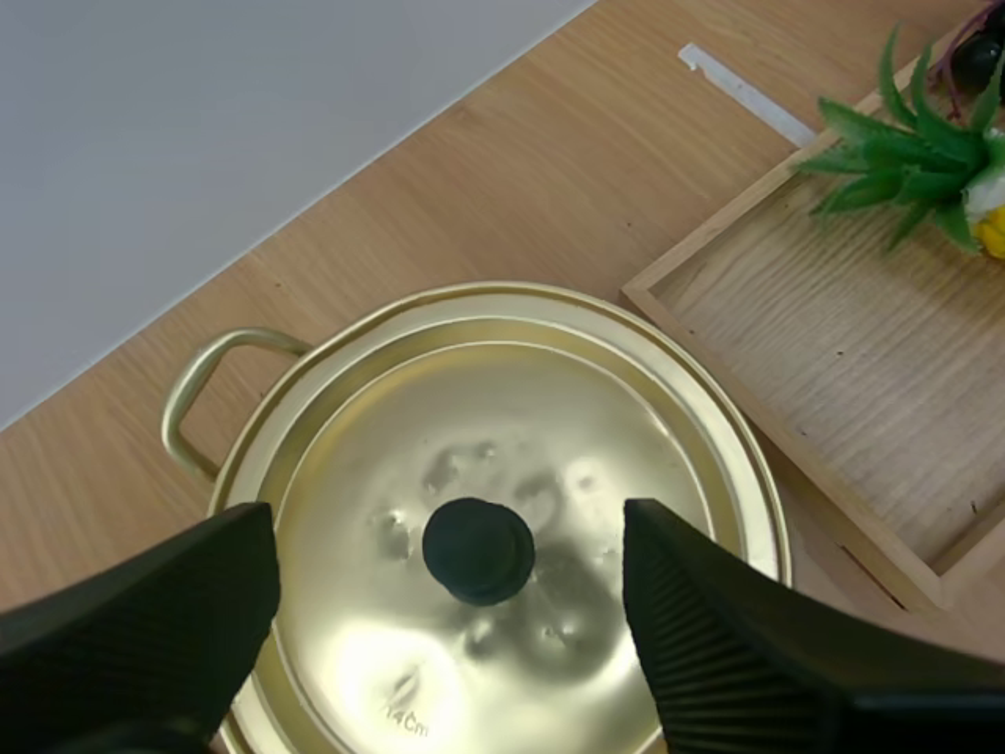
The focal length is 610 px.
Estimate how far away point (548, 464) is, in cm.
18.1
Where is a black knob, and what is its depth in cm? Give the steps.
Location: (476, 542)
Opposite edges: (459, 598), (496, 505)
Size in the image = sqrt((496 - 459)**2 + (598 - 505)**2) = 100 px
True size ~ 2.5 cm
Distance from the camera = focal length * true size / size in the image = 610 * 2.5 / 100 = 15.2 cm
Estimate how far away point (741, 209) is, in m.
0.26
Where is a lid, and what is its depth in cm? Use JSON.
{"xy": [448, 459], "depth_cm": 18.5}
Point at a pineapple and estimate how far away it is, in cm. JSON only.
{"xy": [930, 165], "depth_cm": 22.2}
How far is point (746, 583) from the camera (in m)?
0.08
